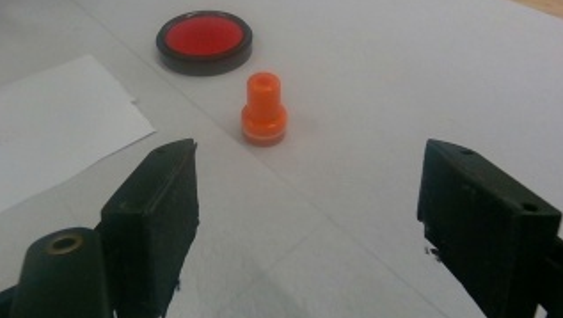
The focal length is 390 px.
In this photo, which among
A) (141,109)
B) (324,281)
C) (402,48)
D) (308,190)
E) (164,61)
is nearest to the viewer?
(324,281)

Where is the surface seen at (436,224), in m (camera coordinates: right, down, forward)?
(0.037, 0.016, 0.095)

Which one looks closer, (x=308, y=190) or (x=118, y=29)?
(x=308, y=190)

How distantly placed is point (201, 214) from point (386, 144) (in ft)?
0.364

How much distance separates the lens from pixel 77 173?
8.05 inches

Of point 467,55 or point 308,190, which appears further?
point 467,55

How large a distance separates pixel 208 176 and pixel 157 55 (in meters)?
0.123

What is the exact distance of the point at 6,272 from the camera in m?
0.167

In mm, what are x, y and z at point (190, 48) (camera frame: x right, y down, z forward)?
(-63, -77, 264)

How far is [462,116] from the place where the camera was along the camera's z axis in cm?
24.1

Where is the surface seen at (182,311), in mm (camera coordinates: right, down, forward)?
(-41, 62, 159)

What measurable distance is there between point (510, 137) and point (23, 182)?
27.4 centimetres

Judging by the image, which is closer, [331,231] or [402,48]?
[331,231]

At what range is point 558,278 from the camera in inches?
2.71

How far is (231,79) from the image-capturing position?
0.261 metres

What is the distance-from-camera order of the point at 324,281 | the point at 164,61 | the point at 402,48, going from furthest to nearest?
1. the point at 402,48
2. the point at 164,61
3. the point at 324,281

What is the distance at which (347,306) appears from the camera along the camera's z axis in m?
0.162

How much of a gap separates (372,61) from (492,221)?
222mm

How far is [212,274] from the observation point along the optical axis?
0.170 m

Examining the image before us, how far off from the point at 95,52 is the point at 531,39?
0.337 meters

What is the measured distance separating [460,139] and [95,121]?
0.718ft

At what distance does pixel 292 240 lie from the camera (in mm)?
182

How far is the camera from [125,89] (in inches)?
9.91
